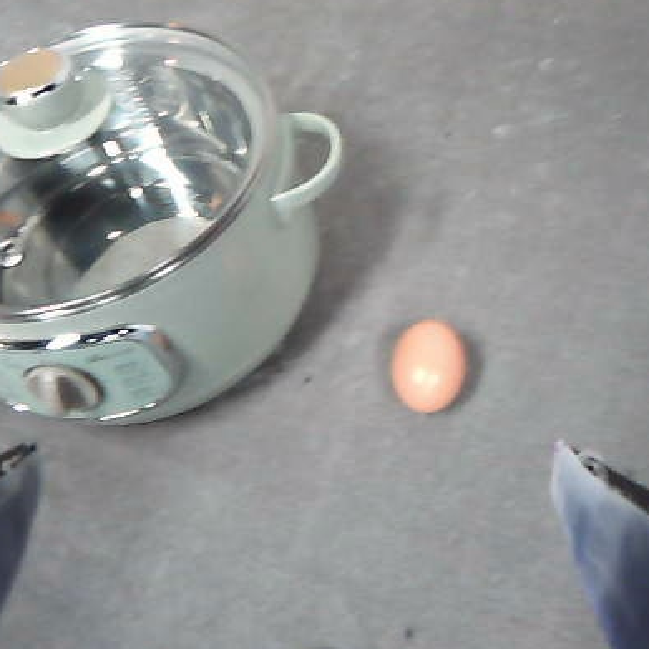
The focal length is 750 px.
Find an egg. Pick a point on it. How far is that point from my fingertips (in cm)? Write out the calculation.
Where the fingertips would meet: pixel (314, 463), depth ≈ 13.4 cm
Egg: pixel (429, 362), depth ≈ 43.1 cm
Ahead = object depth − fingertip depth = 43.1 − 13.4 = 29.7 cm
Right of the fingertips ≈ 6.6 cm
Down from the fingertips ≈ -0.1 cm
Straight-line distance = √(ahead² + right² + down²) = √(29.7² + 6.6² + (-0.1)²) = 30.4 cm
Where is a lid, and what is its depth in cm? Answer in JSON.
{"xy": [90, 163], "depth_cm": 51.4}
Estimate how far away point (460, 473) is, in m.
0.43
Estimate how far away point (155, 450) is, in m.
0.47
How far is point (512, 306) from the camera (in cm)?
48.3
